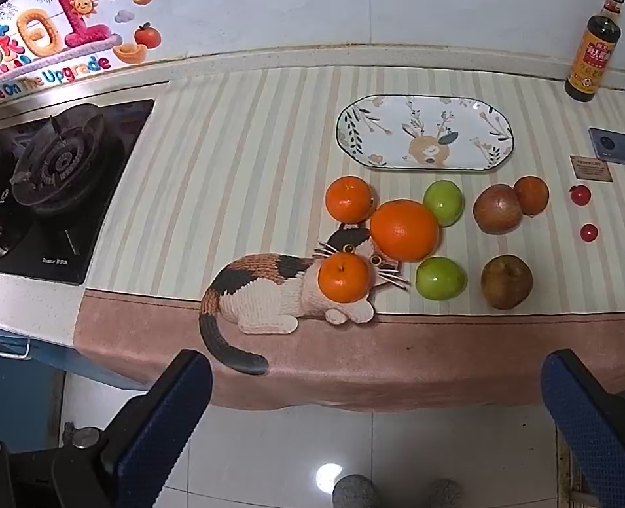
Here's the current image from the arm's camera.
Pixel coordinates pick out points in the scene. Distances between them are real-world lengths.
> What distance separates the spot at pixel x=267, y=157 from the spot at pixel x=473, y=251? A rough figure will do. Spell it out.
Three hundred forty-seven millimetres
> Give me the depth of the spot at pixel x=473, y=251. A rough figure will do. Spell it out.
Five hundred five millimetres
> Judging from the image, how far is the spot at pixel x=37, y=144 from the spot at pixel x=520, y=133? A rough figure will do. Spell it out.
Nine hundred sixty millimetres
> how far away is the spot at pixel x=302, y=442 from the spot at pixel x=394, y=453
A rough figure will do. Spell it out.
Two hundred seventy-seven millimetres
